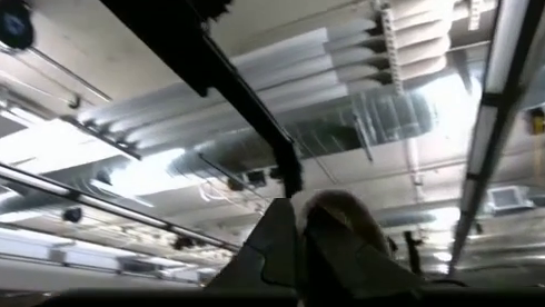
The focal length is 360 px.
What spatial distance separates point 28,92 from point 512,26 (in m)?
3.162

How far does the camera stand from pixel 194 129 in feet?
9.860

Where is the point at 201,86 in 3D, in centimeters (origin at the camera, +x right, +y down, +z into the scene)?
(-10.0, -9.5, 50.7)

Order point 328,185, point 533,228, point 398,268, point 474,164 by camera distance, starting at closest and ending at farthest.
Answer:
point 398,268 < point 474,164 < point 328,185 < point 533,228

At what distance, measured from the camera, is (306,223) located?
0.292 ft

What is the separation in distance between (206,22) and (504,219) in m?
6.125

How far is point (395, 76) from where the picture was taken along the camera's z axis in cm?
216.3

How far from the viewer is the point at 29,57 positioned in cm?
246.3

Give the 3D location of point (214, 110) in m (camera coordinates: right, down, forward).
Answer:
(-0.455, -0.332, 2.789)

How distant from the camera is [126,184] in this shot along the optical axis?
3788 millimetres

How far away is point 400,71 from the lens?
7.002ft

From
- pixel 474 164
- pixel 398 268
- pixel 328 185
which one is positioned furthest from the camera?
pixel 328 185

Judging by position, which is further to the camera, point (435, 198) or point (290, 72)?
point (435, 198)

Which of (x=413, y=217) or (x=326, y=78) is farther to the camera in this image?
(x=413, y=217)

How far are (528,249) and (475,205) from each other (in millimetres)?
3177

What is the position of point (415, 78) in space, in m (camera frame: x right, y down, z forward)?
(0.897, -0.473, 2.321)

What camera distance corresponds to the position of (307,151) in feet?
10.211

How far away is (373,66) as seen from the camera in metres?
2.130

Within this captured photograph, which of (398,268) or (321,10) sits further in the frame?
(321,10)

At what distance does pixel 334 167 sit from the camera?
13.557 feet

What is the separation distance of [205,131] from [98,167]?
1321 millimetres

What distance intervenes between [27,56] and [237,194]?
8.585 feet

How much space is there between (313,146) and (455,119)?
106.1 centimetres
